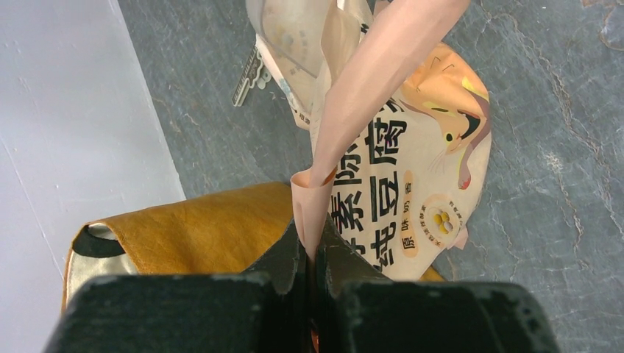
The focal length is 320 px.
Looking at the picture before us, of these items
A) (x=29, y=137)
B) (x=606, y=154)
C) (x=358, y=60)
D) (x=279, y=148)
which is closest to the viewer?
(x=358, y=60)

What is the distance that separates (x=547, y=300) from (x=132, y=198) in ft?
2.165

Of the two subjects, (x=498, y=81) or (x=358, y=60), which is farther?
(x=498, y=81)

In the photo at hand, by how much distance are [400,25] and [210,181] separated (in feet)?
1.855

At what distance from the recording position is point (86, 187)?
0.556 m

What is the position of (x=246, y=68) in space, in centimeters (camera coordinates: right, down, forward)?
(-10.2, -15.6, 45.5)

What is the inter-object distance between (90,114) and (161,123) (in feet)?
0.390

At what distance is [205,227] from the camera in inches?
8.90

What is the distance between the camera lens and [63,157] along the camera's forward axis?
0.537m

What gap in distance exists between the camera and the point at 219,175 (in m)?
0.571

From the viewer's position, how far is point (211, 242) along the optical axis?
0.220m

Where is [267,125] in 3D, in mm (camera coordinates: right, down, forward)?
(-72, -76, 463)

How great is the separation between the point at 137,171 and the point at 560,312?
0.682 meters

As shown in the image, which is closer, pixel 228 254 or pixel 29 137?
pixel 228 254

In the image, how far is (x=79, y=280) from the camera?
239mm

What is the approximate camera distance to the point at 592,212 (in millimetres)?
264

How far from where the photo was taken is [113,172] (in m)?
0.591

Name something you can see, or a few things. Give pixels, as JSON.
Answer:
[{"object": "litter pouch", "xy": [420, 162]}]
